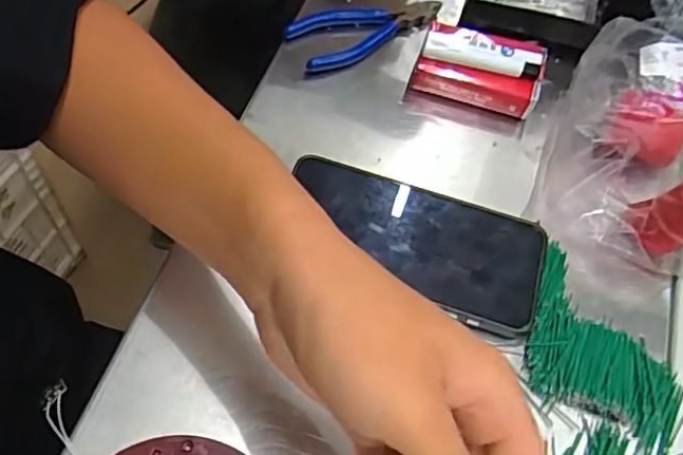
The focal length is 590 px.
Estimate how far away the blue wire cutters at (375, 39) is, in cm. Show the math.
Opposite edges: (285, 43), (441, 5)
Actual size ~ 12.6 cm
Apparent size = sqrt((441 - 285)**2 + (43 - 5)**2) = 161 px
Distance from the camera = focal length * actual size / apparent size = 590 * 12.6 / 161 = 46.2 cm
